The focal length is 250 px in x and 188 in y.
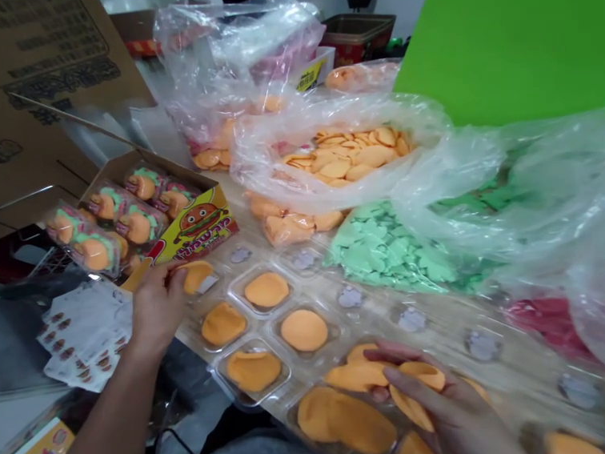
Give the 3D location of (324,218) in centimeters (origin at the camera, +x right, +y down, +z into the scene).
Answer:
(3.4, -1.7, 43.5)

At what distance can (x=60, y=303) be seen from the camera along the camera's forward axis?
2.059 ft

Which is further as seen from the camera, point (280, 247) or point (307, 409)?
point (280, 247)

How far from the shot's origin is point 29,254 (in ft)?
3.428

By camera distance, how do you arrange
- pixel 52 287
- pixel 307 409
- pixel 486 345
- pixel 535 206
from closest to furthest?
pixel 307 409 → pixel 486 345 → pixel 535 206 → pixel 52 287

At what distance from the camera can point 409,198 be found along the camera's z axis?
35.3 cm

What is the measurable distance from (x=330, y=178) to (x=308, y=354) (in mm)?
367

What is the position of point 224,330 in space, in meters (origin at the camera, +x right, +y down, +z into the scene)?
(-0.105, 0.187, 0.317)

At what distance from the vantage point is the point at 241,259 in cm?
41.0

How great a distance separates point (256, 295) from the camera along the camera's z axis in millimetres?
357

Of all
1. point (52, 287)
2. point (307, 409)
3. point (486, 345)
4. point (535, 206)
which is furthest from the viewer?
point (52, 287)

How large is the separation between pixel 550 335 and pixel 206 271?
44.2 centimetres

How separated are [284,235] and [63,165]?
440mm

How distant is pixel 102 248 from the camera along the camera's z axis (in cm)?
28.0

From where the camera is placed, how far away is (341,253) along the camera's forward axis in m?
0.397

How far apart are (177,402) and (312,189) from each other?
1.033 metres

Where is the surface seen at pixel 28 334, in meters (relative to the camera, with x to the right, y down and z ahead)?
(-0.775, 0.405, 0.574)

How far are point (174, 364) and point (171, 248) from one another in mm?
852

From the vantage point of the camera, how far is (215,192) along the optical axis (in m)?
0.334

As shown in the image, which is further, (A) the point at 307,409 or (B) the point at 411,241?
(B) the point at 411,241

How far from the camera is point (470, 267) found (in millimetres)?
342

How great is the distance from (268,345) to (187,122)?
551 mm

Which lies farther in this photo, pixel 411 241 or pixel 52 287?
pixel 52 287
